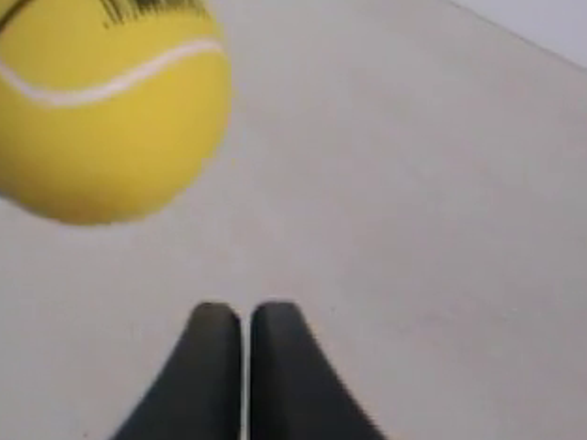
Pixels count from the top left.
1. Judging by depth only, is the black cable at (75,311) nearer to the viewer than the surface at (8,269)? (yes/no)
I can't see the black cable here.
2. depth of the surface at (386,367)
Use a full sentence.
The photo places the surface at (386,367) at a depth of 0.484 meters.
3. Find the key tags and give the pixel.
The camera can't see the key tags from here.
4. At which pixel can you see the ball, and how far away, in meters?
(89,79), 0.198 meters
